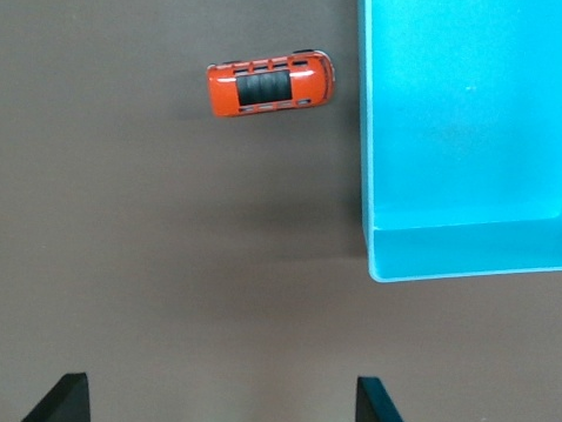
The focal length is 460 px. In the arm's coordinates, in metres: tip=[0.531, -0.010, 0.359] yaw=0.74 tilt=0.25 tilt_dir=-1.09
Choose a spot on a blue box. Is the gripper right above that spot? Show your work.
Blue box: at (495, 39)
Spot straight below the gripper: (264, 160)
Error right in the image ≈ 0.230 m
Error up in the image ≈ 0.123 m
Image right, in the arm's axes = (cos(yaw), sin(yaw)) = (cos(0.74), sin(0.74)) = (0.738, 0.674)
Image up, in the arm's axes = (-sin(yaw), cos(yaw)) = (-0.674, 0.738)
Move = error right · image right + error up · image up = 0.230 · (0.738, 0.674) + 0.123 · (-0.674, 0.738) = (0.087, 0.246) m
Target = tip + move = (0.531, -0.010) + (0.087, 0.246) = (0.618, 0.236) m
Distance to move = √(0.087² + 0.246²) = 0.261 m
Lined up (within 0.02 m)? 0.261 ≥ 0.02, so no
